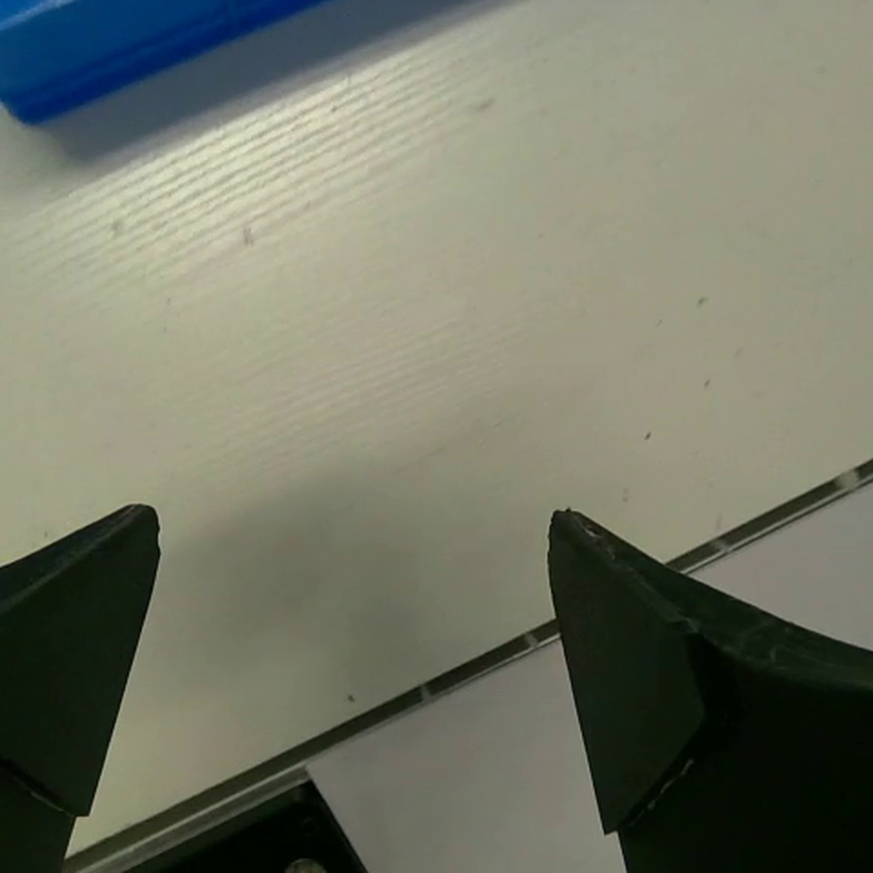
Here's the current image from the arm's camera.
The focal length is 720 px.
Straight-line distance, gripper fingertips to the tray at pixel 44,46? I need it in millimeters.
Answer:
173 mm
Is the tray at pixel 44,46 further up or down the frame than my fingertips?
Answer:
up
